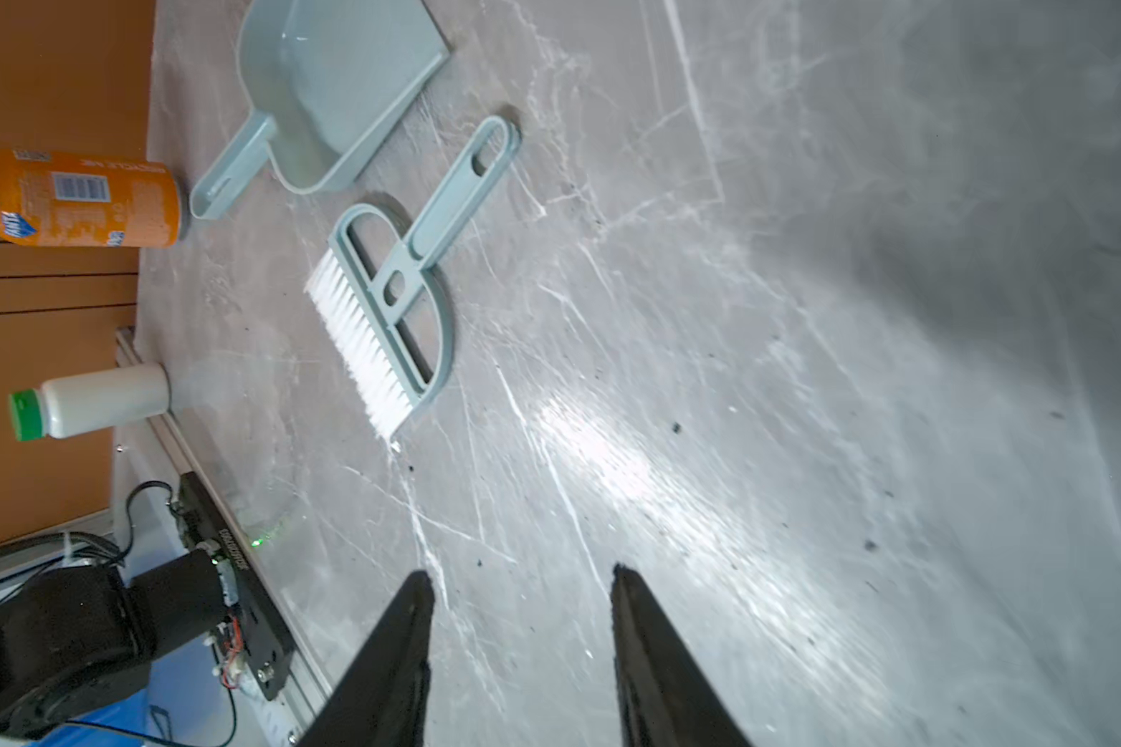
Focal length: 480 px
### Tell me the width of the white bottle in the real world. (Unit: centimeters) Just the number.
4.9

